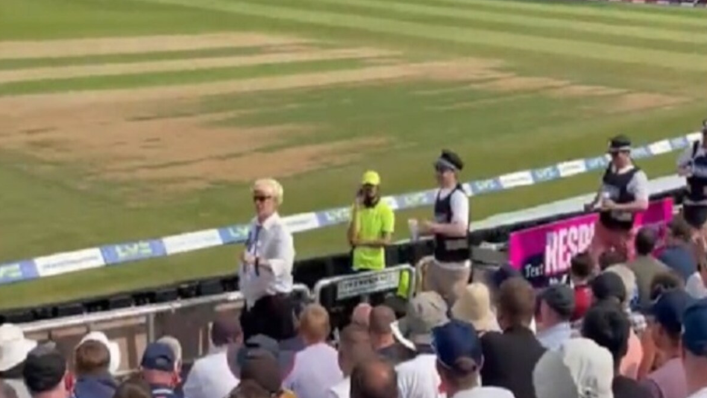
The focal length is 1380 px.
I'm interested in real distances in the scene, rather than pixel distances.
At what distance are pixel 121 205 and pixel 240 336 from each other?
960 cm

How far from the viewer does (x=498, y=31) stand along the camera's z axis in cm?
3853

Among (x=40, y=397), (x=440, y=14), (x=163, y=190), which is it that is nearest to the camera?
(x=40, y=397)

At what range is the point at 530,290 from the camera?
659 centimetres

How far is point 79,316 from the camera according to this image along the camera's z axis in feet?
32.1

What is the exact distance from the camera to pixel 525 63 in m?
31.9

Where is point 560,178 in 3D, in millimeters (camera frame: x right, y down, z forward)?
(2910, -283, 19372)

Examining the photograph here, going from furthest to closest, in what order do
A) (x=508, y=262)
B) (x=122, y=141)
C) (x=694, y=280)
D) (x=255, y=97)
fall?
(x=255, y=97), (x=122, y=141), (x=508, y=262), (x=694, y=280)

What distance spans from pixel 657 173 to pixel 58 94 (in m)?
10.7

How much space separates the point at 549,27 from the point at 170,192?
25.3 meters

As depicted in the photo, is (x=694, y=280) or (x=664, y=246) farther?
(x=664, y=246)

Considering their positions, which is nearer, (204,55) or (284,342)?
(284,342)

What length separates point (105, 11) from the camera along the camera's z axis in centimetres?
3851

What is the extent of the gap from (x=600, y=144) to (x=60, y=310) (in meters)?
13.7

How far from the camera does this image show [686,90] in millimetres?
29601

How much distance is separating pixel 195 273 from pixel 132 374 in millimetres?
6257

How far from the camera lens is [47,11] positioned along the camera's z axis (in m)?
37.9

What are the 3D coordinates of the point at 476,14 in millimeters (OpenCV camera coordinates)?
(3836, -5763, 43057)

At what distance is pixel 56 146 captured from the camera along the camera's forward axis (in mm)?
19754

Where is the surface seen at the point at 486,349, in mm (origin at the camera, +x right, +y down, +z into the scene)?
(608, 686, 6300)

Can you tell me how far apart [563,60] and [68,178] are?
59.1 feet

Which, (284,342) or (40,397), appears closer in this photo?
(40,397)

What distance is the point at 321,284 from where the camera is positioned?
10.8 meters
